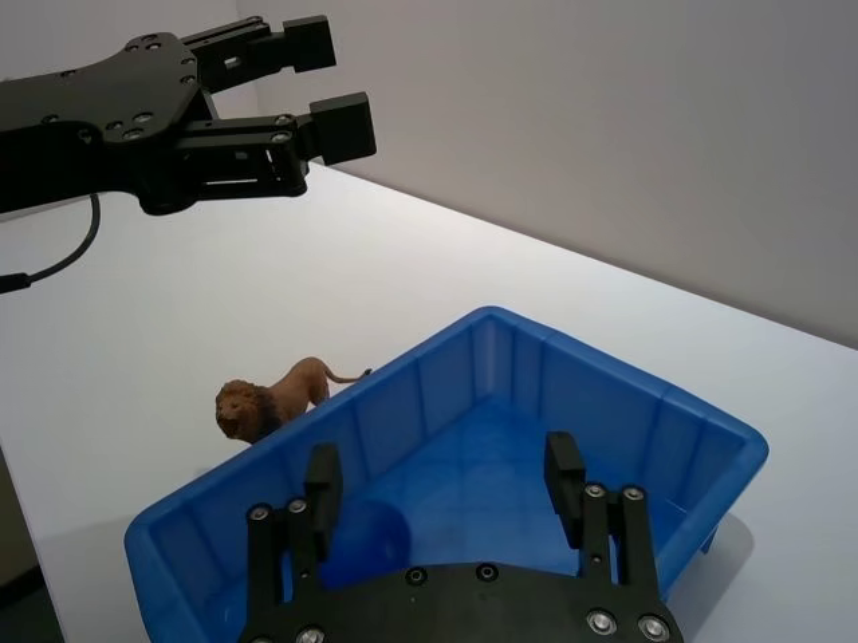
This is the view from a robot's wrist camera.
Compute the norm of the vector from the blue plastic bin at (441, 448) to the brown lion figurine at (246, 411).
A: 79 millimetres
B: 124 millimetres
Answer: B
